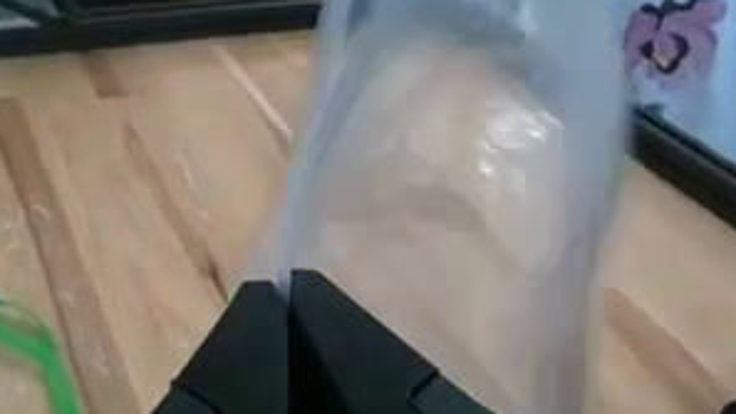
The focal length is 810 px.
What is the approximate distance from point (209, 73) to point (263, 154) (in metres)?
0.097

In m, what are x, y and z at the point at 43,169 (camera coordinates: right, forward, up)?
(-0.158, 0.374, 0.018)

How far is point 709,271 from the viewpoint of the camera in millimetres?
409

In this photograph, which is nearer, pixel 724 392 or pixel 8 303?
pixel 8 303

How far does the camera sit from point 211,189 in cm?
38.7

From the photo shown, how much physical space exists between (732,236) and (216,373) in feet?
1.344

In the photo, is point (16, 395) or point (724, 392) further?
point (724, 392)

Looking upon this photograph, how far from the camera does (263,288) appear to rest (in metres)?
0.097

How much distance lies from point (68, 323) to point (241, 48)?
0.276 metres

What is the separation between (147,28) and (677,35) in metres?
1.065

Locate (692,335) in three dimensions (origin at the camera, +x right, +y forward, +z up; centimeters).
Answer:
(13.0, 36.7, -5.3)

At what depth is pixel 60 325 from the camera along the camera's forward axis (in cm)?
29.5

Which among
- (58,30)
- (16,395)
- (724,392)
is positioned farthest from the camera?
(58,30)

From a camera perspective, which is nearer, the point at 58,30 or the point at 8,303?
the point at 8,303

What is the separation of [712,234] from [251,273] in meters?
0.235

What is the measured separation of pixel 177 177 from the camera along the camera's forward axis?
1.285ft

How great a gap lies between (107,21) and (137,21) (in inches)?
0.79

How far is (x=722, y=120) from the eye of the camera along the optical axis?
4.361 feet

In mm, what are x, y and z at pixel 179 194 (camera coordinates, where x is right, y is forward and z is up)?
(-91, 380, 6)

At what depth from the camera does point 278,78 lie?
49.8 centimetres

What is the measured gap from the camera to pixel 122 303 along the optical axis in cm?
31.2

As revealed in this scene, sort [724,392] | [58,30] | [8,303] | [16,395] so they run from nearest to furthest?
[16,395], [8,303], [724,392], [58,30]

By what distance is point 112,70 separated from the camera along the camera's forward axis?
1.545ft
